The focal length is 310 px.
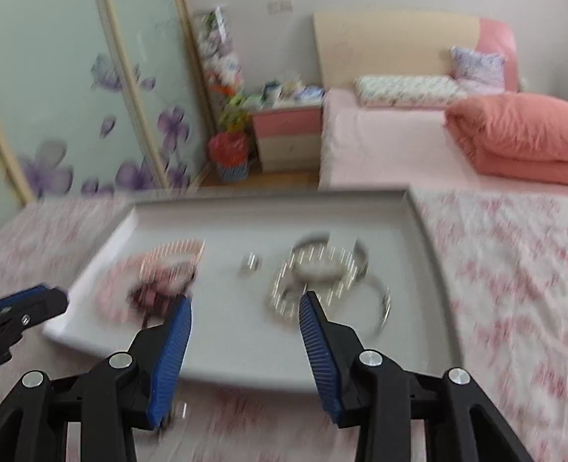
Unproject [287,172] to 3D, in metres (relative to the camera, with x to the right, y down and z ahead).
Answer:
(0.027, -0.388, 2.034)

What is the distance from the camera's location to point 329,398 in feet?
0.224

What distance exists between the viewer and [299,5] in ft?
5.420

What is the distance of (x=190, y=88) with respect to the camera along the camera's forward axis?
190.6 cm

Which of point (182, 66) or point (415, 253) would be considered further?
point (182, 66)

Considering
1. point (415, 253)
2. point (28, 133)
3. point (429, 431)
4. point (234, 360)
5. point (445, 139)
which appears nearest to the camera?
point (429, 431)

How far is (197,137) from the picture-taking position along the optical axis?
204.7cm

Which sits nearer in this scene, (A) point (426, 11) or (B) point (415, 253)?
(B) point (415, 253)

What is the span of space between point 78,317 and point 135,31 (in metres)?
1.654

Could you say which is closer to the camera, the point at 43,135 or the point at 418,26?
the point at 43,135

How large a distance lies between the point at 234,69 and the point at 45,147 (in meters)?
1.380

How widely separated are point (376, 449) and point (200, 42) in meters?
2.192

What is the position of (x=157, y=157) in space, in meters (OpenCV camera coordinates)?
(-0.687, -0.403, 1.552)

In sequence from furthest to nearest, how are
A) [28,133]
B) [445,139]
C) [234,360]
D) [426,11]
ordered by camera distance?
1. [426,11]
2. [445,139]
3. [28,133]
4. [234,360]

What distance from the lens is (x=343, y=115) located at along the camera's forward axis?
1.516 meters

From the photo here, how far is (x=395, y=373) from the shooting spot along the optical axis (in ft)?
0.228

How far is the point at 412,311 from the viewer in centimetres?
21.5

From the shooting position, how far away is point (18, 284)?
0.947 feet

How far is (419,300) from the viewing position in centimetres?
22.1

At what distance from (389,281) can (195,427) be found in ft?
0.601

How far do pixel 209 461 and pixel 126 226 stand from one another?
288 mm

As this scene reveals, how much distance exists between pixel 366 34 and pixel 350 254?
195.1 cm

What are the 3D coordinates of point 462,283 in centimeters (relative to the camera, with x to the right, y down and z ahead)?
(15.4, 4.5, 23.0)
